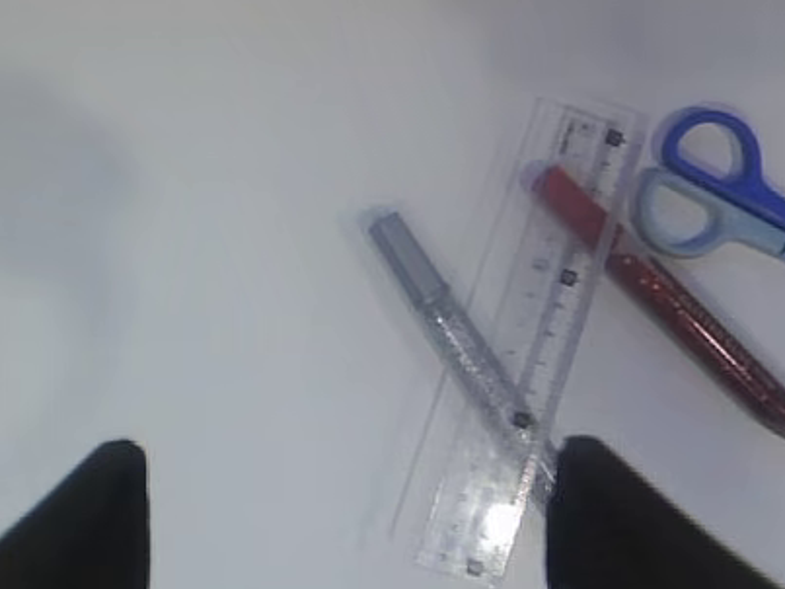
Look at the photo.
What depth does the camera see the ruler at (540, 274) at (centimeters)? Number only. 32.9
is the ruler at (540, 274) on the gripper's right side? yes
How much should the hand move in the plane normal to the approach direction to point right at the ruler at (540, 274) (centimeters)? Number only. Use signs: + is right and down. 6.8, 5.2
